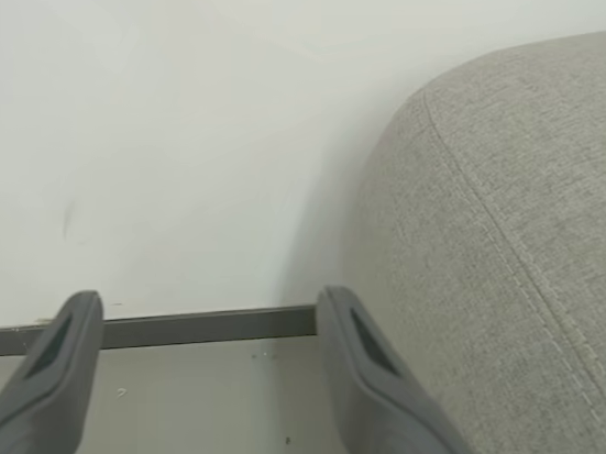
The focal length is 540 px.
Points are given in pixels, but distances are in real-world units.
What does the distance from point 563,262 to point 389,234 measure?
10.6 cm

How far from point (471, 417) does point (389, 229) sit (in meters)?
0.117

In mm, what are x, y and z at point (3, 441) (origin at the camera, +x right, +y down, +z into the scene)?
(-39, 28, 63)

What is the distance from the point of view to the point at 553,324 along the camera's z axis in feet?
0.656

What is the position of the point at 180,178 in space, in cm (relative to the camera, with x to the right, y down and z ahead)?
(-10.3, -4.2, 45.6)

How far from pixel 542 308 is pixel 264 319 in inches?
15.68

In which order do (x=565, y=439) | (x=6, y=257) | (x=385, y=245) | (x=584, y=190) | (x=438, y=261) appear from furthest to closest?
(x=6, y=257)
(x=385, y=245)
(x=438, y=261)
(x=584, y=190)
(x=565, y=439)

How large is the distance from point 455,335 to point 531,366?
0.039 metres

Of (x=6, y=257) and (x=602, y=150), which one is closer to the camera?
(x=602, y=150)

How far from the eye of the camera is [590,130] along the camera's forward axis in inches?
9.92

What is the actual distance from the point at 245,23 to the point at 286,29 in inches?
1.10

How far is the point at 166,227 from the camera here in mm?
487

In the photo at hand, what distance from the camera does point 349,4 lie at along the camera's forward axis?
38.8 cm

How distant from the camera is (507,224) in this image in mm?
235

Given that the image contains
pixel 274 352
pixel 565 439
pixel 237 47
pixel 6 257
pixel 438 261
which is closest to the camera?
pixel 565 439

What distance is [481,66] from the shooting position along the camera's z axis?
336mm

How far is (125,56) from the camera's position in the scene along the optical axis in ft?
1.265

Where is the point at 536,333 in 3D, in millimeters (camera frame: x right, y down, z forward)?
(77, 36, 203)

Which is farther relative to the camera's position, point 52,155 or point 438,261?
point 52,155

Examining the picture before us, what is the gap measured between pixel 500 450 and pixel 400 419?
0.462 feet

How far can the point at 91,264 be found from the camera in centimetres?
50.3

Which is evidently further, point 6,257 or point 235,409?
point 235,409

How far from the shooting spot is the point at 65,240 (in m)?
0.482
